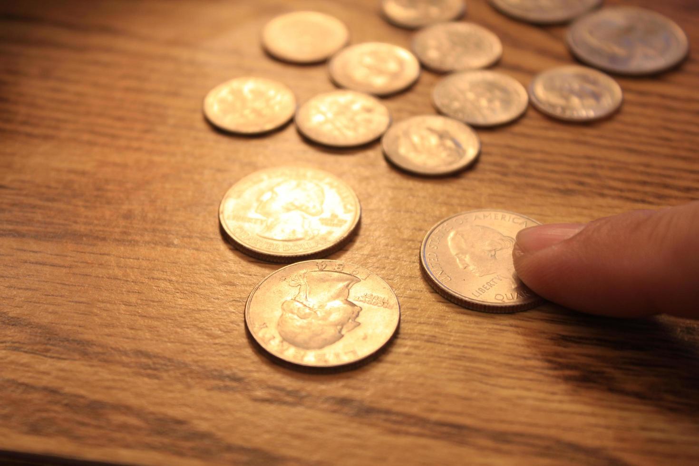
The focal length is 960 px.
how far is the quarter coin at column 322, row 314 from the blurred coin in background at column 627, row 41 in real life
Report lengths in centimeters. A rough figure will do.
About 10 centimeters, straight-line.
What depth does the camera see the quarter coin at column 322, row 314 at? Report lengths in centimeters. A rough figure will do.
14 centimeters, roughly.
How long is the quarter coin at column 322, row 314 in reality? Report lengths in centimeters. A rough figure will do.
2 centimeters end to end.
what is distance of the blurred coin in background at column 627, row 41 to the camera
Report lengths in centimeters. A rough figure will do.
Approximately 20 centimeters.
